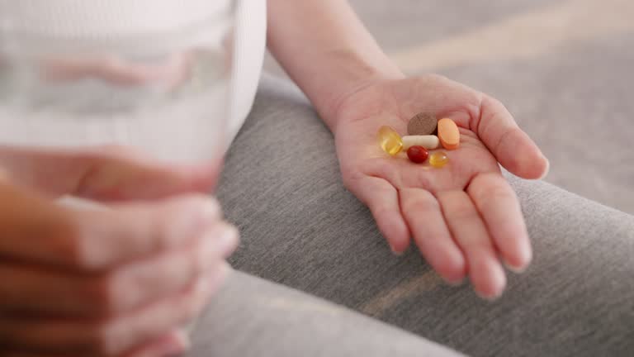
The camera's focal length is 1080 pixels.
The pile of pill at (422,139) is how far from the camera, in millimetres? 681 mm
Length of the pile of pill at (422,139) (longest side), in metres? 0.050 m
